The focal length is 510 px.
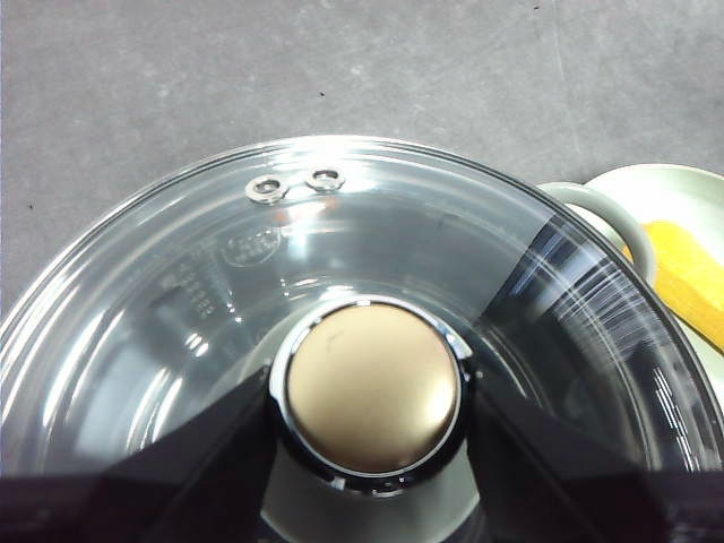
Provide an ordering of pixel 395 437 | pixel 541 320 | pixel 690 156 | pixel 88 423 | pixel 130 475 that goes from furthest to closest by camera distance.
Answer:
pixel 690 156 > pixel 541 320 > pixel 88 423 > pixel 395 437 > pixel 130 475

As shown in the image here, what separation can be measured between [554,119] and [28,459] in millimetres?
413

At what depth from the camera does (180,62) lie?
1.420 feet

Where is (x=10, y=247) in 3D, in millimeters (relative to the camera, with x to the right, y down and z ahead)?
(-243, -17, 348)

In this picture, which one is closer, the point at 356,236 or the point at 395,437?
the point at 395,437

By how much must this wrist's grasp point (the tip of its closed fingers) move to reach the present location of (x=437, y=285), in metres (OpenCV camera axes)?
(0.027, -0.022, 0.071)

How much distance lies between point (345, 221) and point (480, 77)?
302 millimetres

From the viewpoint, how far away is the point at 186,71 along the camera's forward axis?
1.405 ft

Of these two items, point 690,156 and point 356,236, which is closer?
point 356,236

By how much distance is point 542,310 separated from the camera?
19.4cm

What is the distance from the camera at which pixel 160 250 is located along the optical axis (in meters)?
0.186

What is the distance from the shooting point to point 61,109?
15.90 inches

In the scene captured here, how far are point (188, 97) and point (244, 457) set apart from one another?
1.258ft

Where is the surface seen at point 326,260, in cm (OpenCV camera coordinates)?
(-1.7, -0.5, 20.1)

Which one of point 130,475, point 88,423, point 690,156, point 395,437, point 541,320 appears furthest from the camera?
point 690,156

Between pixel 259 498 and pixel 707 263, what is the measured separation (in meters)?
0.336

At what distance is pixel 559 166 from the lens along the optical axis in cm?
40.2

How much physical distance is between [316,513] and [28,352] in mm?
118

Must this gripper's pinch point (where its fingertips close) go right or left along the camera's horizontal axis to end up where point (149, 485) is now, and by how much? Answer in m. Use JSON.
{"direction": "left", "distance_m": 0.029}

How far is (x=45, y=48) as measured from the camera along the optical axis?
434 millimetres

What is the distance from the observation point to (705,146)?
420 millimetres

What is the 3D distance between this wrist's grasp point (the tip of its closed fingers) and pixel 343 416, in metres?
0.032

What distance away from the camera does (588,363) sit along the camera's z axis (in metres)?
0.185

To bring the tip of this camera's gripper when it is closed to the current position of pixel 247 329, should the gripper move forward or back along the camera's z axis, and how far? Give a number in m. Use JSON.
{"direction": "forward", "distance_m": 0.061}

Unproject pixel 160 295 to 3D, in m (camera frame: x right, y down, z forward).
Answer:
(-0.076, 0.008, 0.185)

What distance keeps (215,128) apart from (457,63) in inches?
8.41

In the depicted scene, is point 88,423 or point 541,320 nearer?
point 88,423
